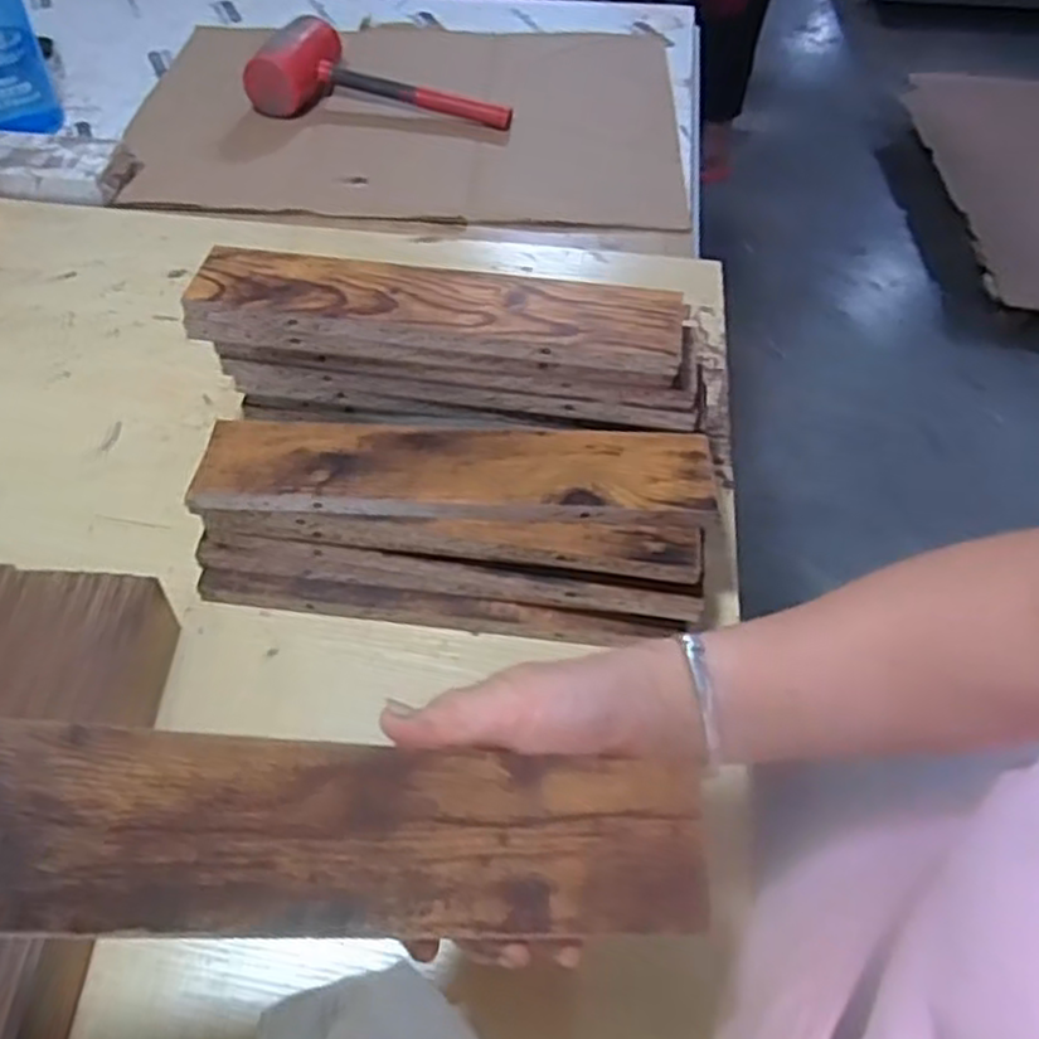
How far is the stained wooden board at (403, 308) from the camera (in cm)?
56.0
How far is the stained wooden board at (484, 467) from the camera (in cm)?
54.2
